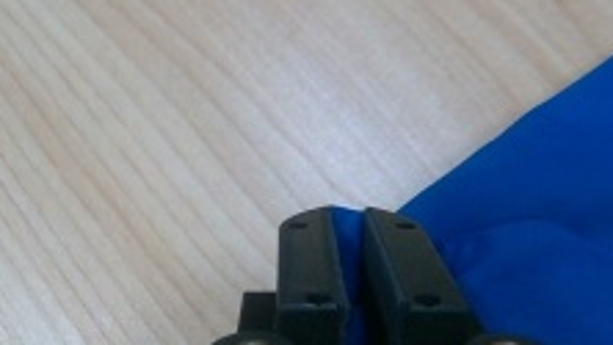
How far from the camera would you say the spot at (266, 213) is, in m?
0.157

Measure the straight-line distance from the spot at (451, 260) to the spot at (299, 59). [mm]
78

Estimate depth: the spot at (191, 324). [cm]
14.3

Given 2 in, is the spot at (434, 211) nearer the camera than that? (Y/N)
N.

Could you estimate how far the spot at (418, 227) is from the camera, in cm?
10.2

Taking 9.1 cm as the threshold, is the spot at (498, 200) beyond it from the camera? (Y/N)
Y.

